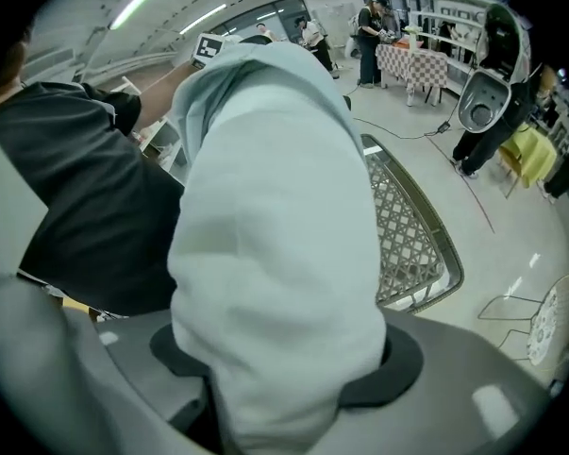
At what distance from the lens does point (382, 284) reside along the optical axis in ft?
1.04

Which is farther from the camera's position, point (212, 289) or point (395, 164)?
point (395, 164)

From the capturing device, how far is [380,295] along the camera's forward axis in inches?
12.19

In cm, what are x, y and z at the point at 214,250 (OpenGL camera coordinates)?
(-3.5, -1.2, -6.6)

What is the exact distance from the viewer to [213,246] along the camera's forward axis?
0.07 m

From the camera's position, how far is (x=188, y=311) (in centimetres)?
6.2

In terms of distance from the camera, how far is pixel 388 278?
12.57 inches

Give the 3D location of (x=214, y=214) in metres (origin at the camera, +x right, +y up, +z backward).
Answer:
(-0.034, 0.006, -0.065)

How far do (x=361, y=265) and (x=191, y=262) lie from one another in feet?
0.29

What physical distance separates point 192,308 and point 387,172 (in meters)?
0.60

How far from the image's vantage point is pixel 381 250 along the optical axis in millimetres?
351

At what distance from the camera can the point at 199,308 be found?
0.06 meters

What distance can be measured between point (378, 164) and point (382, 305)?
0.46 m

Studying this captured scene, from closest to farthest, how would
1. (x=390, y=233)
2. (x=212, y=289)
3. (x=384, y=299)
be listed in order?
1. (x=212, y=289)
2. (x=384, y=299)
3. (x=390, y=233)

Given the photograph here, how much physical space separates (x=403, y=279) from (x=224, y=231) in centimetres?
43.8

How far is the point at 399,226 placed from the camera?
0.35 metres
